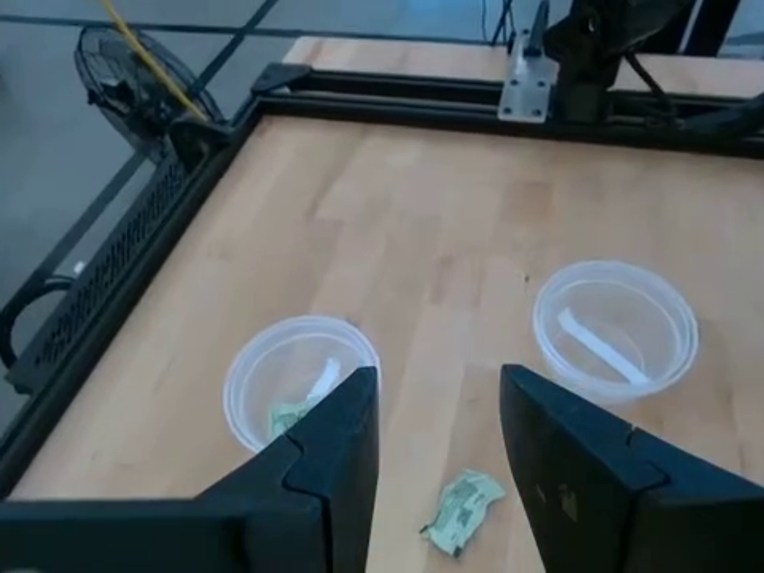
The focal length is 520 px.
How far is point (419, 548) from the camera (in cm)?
32.4
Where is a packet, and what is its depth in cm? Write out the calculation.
Pixel: (462, 510)
Edge pixels: (441, 494), (480, 524)
Span in pixels = sqrt((480 - 441)^2 + (524 - 494)^2) = 49 px
Actual span ≈ 3.1 cm
Distance from the camera = focal length * actual span / span in pixels = 520 * 3.1 / 49 = 32.9 cm
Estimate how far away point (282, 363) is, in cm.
37.9
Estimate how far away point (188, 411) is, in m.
0.400
